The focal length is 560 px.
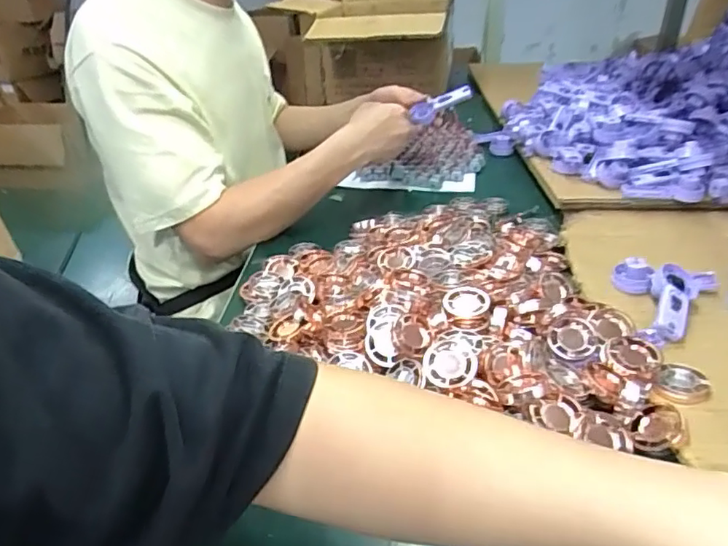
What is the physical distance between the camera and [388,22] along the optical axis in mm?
1101

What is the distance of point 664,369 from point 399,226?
332 millimetres

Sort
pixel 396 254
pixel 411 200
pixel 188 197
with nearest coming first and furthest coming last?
pixel 396 254, pixel 188 197, pixel 411 200

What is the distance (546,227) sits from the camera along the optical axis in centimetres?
72.0

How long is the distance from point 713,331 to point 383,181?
1.642ft

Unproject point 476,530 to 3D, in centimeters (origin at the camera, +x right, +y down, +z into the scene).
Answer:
(5.1, 11.9, 26.2)

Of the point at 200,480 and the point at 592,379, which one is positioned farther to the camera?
the point at 592,379

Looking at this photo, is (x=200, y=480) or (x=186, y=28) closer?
(x=200, y=480)

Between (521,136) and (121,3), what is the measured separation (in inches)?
24.57

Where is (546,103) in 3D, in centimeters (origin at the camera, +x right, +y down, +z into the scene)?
(32.5, -30.4, 103.1)

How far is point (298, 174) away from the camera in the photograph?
708 millimetres

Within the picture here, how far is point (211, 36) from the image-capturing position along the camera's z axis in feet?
2.460

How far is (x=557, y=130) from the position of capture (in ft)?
2.923

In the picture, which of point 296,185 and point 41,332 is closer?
point 41,332

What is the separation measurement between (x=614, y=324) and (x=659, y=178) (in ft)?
1.104

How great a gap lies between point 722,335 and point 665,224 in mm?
241

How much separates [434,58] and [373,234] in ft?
2.267

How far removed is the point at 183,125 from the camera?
0.680 meters

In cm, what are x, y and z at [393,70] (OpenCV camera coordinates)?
(6.4, -44.8, 125.2)

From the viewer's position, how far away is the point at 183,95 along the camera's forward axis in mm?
684

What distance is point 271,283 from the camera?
604mm

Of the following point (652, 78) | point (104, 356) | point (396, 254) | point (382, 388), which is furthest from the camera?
point (652, 78)

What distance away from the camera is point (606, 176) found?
76.6cm
